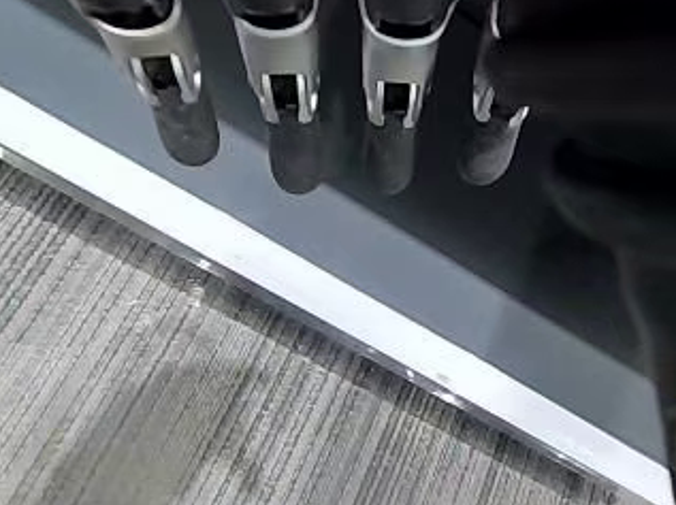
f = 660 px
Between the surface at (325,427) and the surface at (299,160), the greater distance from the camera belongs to the surface at (325,427).
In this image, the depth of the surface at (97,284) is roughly 53.4 cm.
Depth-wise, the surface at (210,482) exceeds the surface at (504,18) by 46.3 cm.
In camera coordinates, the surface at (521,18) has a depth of 6.2 cm.
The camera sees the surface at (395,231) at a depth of 45.1 cm.
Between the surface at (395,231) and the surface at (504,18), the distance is 38.8 cm.
